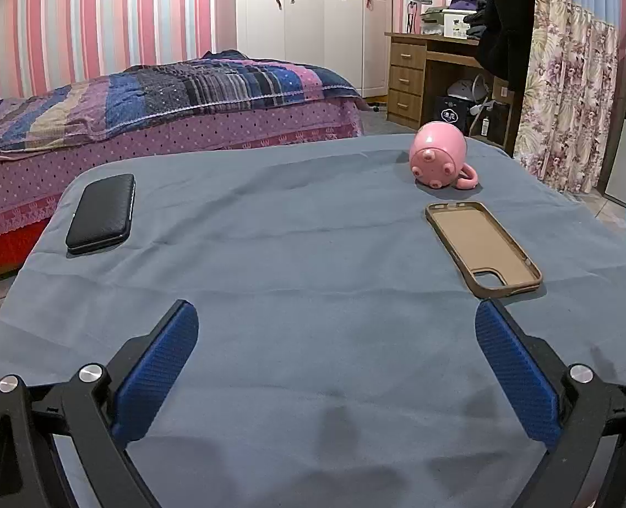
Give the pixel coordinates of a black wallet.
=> (103, 213)
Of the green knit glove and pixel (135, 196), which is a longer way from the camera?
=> I can't find the green knit glove in this picture.
